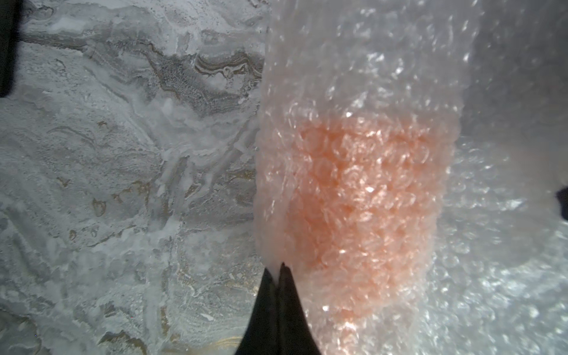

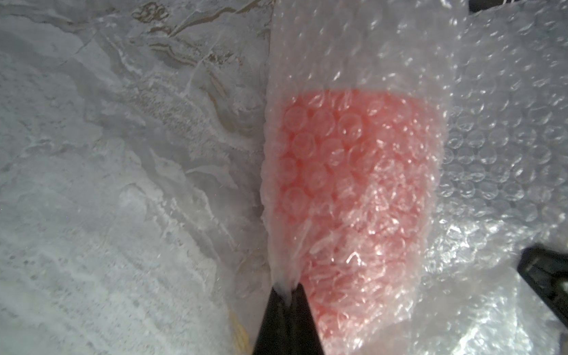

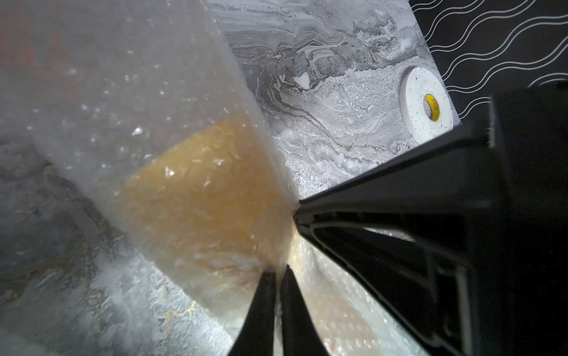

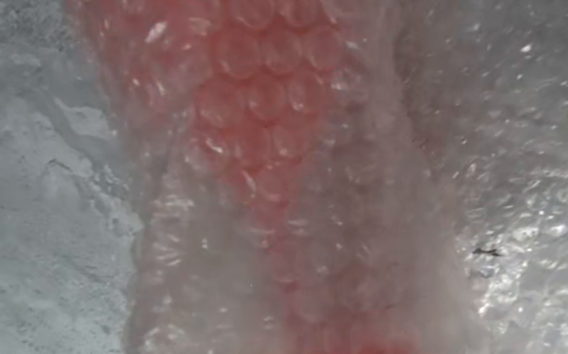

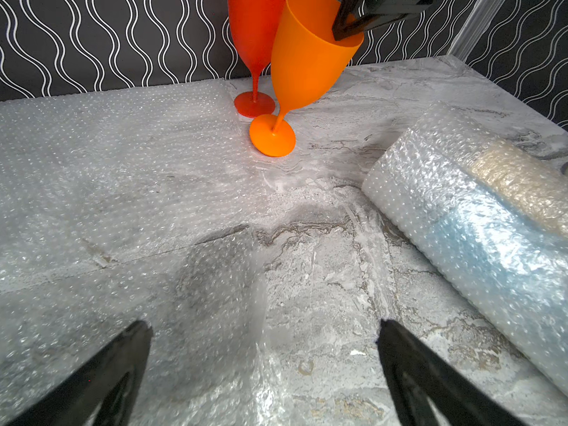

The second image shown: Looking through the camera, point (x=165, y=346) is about sixteen centimetres away.
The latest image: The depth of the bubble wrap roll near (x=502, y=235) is twenty-three centimetres.
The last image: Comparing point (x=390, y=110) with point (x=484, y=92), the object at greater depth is point (x=484, y=92).
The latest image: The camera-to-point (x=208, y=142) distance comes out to thirty-six centimetres.
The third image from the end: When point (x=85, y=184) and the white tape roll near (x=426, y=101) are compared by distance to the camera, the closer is point (x=85, y=184).
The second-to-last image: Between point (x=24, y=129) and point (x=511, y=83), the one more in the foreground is point (x=511, y=83).
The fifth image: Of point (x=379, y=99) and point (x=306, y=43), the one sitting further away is point (x=379, y=99).
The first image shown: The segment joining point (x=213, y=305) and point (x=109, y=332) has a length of ten centimetres.
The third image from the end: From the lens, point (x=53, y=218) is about twelve centimetres away.
